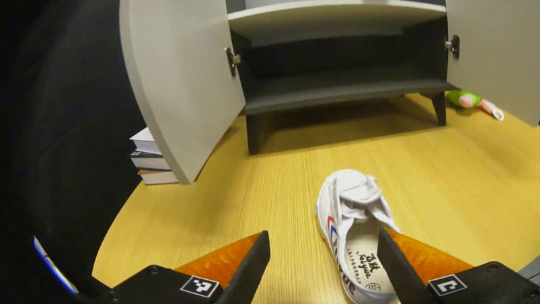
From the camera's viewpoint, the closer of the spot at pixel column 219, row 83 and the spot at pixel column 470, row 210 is the spot at pixel column 470, row 210.
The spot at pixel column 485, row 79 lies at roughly 20.9 cm from the camera.
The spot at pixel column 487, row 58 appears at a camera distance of 18.5 cm.
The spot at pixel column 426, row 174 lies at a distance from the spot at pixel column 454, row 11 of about 38.5 cm.
